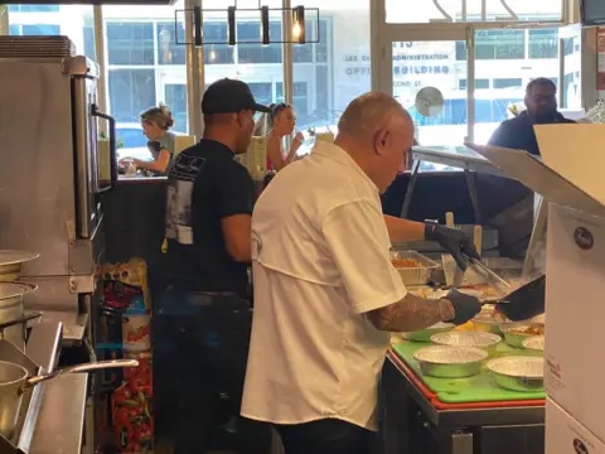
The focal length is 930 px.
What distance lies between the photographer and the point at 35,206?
344 centimetres

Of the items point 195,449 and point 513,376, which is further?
point 195,449

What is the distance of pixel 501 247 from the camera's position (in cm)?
386

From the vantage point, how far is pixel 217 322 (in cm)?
368

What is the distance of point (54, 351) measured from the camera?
222cm

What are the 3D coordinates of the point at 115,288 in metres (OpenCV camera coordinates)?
(-0.86, 0.28, 4.27)

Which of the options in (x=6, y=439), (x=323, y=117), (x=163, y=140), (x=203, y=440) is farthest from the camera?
(x=323, y=117)

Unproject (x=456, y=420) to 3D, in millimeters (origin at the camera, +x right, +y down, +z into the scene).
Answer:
(346, 434, 2088)

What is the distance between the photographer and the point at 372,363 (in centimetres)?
236

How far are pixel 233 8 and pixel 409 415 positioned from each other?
599 centimetres

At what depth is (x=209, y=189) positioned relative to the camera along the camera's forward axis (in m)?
3.49

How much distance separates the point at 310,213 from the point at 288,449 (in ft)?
2.11

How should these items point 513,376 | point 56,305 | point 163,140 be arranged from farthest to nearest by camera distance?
point 163,140 > point 56,305 > point 513,376

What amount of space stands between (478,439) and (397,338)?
68cm

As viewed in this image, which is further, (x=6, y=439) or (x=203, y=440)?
(x=203, y=440)

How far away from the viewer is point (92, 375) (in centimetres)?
341

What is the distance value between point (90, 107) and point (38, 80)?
27cm

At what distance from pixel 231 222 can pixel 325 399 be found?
4.10 ft

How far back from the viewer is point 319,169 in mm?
2319

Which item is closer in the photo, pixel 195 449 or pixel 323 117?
pixel 195 449

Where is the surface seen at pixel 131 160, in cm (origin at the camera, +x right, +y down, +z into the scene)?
(-128, -50, 694)

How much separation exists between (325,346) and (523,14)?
8.26 m

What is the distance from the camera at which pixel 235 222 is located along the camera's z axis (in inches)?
135
